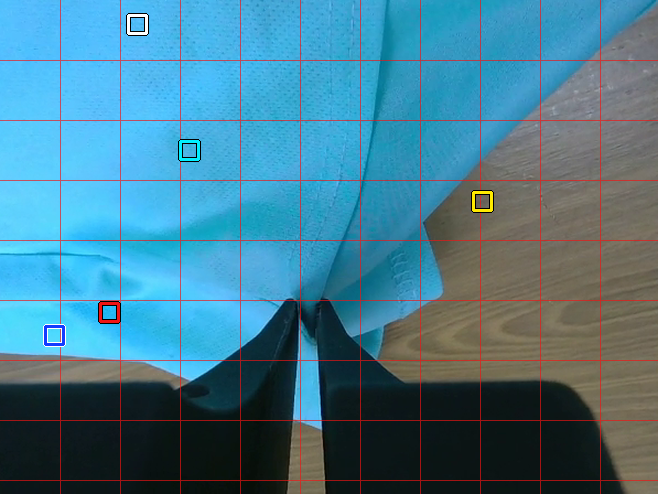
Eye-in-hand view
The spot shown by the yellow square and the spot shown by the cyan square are 10.6 centimetres apart.
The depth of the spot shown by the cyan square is 14.7 centimetres.
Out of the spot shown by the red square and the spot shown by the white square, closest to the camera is the spot shown by the white square.
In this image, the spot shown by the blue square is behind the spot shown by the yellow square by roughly 6.9 centimetres.
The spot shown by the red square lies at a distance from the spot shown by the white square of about 13.8 centimetres.
